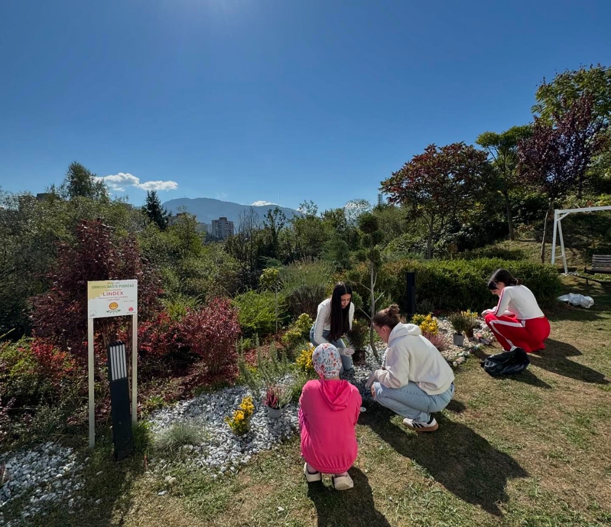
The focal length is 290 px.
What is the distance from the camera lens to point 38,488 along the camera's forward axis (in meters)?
2.17

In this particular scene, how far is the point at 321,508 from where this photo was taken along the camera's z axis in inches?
78.5

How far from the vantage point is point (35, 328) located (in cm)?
305

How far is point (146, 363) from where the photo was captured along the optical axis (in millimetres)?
4016

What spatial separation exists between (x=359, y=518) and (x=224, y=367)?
7.60 ft

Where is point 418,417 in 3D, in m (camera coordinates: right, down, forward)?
(1.06, 1.45, 2.73)

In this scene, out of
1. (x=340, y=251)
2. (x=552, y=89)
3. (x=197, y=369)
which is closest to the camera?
(x=197, y=369)

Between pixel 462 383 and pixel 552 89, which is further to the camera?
pixel 552 89

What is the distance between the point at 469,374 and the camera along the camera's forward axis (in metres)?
3.80

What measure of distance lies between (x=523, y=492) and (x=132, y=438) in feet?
10.2

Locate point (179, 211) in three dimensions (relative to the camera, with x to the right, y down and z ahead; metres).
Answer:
(-8.24, -3.41, 19.06)

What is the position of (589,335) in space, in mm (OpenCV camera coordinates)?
(4855, 1238, 4965)

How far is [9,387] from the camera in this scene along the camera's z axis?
319cm

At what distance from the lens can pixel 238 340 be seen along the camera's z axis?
510 centimetres

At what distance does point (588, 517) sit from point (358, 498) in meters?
1.45

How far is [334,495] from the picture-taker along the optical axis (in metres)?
2.10

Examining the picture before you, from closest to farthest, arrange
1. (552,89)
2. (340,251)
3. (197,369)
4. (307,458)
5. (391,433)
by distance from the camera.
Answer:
1. (307,458)
2. (391,433)
3. (197,369)
4. (340,251)
5. (552,89)

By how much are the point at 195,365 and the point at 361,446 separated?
2.58m

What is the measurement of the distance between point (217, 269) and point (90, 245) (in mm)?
6649

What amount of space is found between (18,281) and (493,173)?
14993 mm

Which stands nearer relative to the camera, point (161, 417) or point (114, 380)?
point (114, 380)

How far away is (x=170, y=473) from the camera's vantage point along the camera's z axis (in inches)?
90.7

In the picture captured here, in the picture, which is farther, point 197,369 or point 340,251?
point 340,251
